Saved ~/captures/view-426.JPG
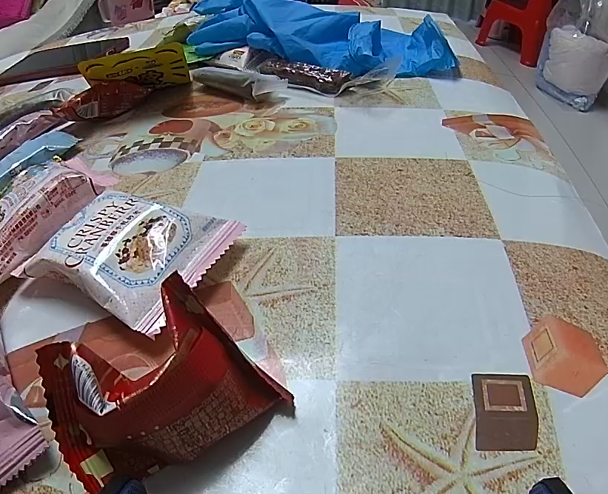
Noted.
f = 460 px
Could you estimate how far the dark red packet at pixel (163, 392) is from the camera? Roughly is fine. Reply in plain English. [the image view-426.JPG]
From the look of it, the dark red packet at pixel (163, 392) is 95 mm from the camera.
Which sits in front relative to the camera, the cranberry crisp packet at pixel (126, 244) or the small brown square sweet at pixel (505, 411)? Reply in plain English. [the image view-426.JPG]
The cranberry crisp packet at pixel (126, 244) and the small brown square sweet at pixel (505, 411) differ in depth, and the closer of them is the small brown square sweet.
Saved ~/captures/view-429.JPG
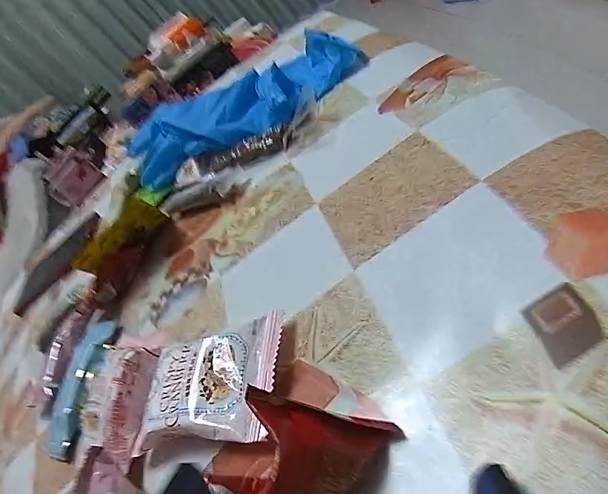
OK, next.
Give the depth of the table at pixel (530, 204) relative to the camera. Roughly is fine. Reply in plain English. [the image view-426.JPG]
The range from the camera to the table at pixel (530, 204) is 188 mm.
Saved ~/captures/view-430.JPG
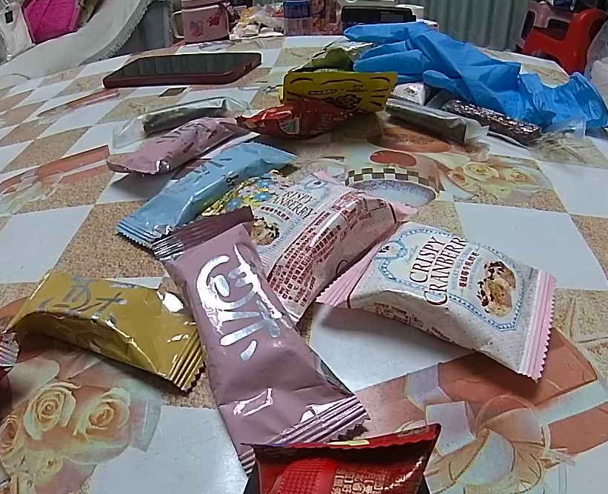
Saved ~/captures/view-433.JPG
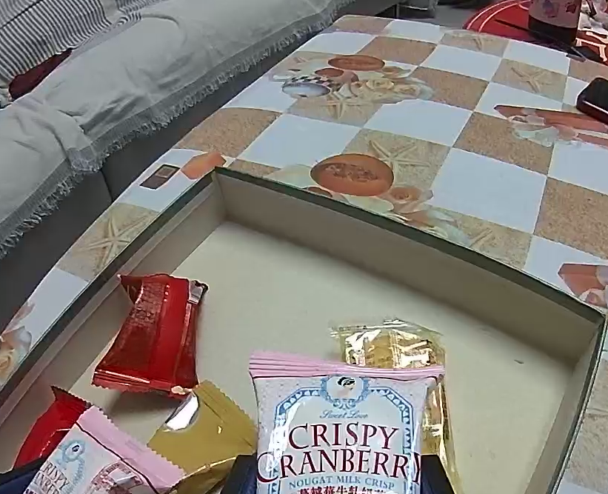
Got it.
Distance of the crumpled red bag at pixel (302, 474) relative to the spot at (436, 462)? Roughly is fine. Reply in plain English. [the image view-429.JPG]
The 3D distance between the spot at (436, 462) and the crumpled red bag at pixel (302, 474) comes to 40 mm.
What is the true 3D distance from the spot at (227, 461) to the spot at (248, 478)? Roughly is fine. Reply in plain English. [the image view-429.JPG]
Going straight from the spot at (227, 461) to the spot at (248, 478) covers 15 mm.
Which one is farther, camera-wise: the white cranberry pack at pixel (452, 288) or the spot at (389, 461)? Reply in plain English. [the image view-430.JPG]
In terms of distance to the camera, between the white cranberry pack at pixel (452, 288) and the spot at (389, 461) the larger belongs to the white cranberry pack at pixel (452, 288).
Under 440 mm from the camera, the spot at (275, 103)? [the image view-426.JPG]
Yep.
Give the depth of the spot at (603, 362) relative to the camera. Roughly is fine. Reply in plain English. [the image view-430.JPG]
The spot at (603, 362) has a depth from the camera of 139 mm.
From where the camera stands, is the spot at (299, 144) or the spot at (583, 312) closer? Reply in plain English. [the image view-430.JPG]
The spot at (299, 144) and the spot at (583, 312) differ in depth, and the closer of them is the spot at (583, 312).
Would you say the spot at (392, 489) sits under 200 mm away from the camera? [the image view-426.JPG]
Yep.
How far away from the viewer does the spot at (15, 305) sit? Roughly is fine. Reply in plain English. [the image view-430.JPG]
The distance between the lens and the spot at (15, 305) is 182 mm.
